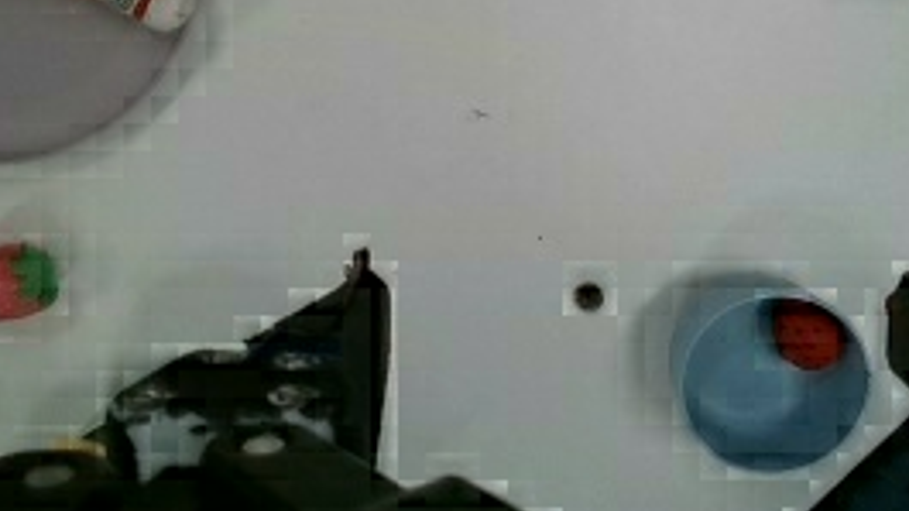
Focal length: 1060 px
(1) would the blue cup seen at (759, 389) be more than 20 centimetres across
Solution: No
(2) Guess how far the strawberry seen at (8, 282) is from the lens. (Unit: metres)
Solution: 0.550 metres
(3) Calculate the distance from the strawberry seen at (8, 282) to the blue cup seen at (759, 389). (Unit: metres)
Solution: 0.407 metres
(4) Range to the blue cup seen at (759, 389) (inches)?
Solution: 23.0 inches
